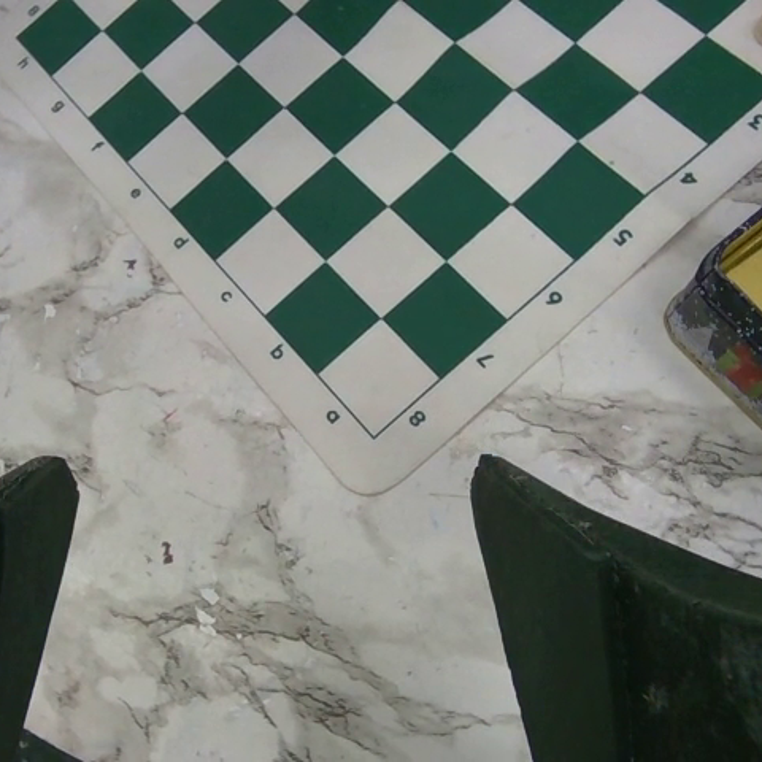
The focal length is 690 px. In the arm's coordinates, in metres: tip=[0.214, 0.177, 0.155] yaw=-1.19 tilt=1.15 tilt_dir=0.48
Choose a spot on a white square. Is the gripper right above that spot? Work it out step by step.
White square: pixel (516, 143)
Where the gripper would land: (360, 520)
Error right in the picture ≈ 0.074 m
Error up in the picture ≈ 0.159 m
Picture right, in the arm's axes = (cos(yaw), sin(yaw)) = (cos(-1.19), sin(-1.19)) = (0.372, -0.928)
Picture up, in the arm's axes = (-sin(yaw), cos(yaw)) = (0.928, 0.372)
Move = error right * picture right + error up * picture up = 0.074 * (0.372, -0.928) + 0.159 * (0.928, 0.372) = (0.175, -0.010) m
Goal = tip + move = (0.214, 0.177) + (0.175, -0.010) = (0.389, 0.167) m
Length of the move = sqrt(0.175^2 + (-0.010)^2) = 0.175 m
Lined up (within 0.02 m)? 0.175 >= 0.02, so no
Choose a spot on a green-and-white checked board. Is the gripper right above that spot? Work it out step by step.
Green-and-white checked board: pixel (400, 173)
Where the gripper would land: (360, 520)
Error right in the picture ≈ 0.023 m
Error up in the picture ≈ 0.152 m
Picture right, in the arm's axes = (cos(yaw), sin(yaw)) = (cos(-1.19), sin(-1.19)) = (0.372, -0.928)
Picture up, in the arm's axes = (-sin(yaw), cos(yaw)) = (0.928, 0.372)
Move = error right * picture right + error up * picture up = 0.023 * (0.372, -0.928) + 0.152 * (0.928, 0.372) = (0.150, 0.035) m
Goal = tip + move = (0.214, 0.177) + (0.150, 0.035) = (0.364, 0.212) m
Length of the move = sqrt(0.150^2 + 0.035^2) = 0.154 m
Lined up (within 0.02 m)? 0.154 >= 0.02, so no
